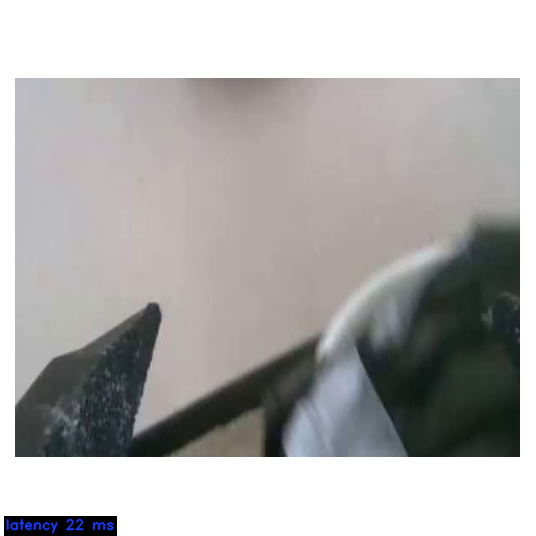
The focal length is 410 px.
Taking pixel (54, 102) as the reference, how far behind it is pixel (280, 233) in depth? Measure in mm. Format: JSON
{"estimate_mm": 134}
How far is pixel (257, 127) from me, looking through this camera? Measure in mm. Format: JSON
{"estimate_mm": 504}
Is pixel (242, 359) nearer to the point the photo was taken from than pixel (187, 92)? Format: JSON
{"estimate": false}
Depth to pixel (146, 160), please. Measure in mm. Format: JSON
{"estimate_mm": 481}
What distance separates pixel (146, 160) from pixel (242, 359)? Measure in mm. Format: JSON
{"estimate_mm": 270}
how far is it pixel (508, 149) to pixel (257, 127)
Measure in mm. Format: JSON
{"estimate_mm": 395}
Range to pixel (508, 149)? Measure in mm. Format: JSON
{"estimate_mm": 610}
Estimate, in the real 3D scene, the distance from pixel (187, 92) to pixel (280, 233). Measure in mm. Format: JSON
{"estimate_mm": 186}
